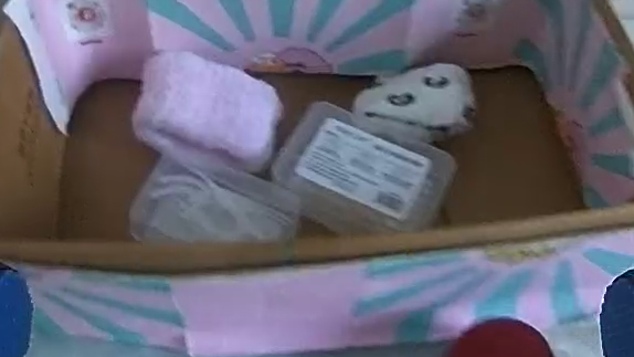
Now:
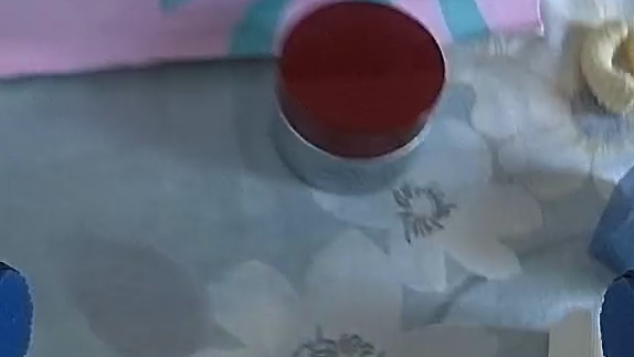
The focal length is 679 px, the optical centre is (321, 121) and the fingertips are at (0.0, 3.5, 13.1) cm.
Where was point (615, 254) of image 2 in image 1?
out of view
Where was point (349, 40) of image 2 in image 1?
[491, 353]
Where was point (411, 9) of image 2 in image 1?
[531, 317]
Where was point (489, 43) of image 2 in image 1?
[582, 321]
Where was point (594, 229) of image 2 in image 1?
out of view
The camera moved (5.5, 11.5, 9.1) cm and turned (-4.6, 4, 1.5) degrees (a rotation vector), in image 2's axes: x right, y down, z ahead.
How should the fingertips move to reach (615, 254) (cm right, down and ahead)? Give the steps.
Match in image 1: out of view, so can't triangulate
Estimated depth: about 23.6 cm
Right of the camera: about 11.1 cm
Down from the camera: about 5.1 cm
Offset = (right, down, depth) - fingertips = (11.1, 5.1, 23.6) - (0.0, 3.5, 13.1) = (11.1, 1.6, 10.5) cm
If I closed now, would that point be between the fingertips? no
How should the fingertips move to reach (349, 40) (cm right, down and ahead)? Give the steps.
Match in image 1: (491, 353)
Lens distortion: too large to triangulate
Estimated depth: about 22.9 cm
Right of the camera = (x - centre x) * depth / focal length = (349 - 321) * 22.9 / 679 = 0.9 cm
Down from the camera = (y - centre y) * depth / focal length = (40 - 121) * 22.9 / 679 = -2.7 cm
Offset = (right, down, depth) - fingertips = (0.9, -2.7, 22.9) - (0.0, 3.5, 13.1) = (0.9, -6.2, 9.8) cm
If I closed now, would that point be between the fingertips? no
